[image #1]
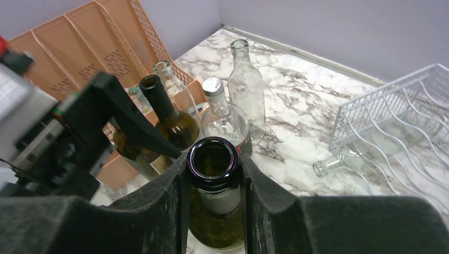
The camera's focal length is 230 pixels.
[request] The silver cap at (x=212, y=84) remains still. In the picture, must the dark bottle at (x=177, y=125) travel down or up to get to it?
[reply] up
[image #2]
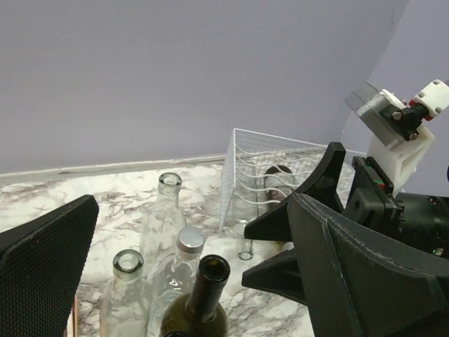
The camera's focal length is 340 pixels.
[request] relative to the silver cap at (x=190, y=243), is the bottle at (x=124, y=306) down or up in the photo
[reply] down
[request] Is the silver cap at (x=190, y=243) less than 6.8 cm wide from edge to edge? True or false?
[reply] True
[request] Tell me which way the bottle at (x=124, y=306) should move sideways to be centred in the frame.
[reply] right
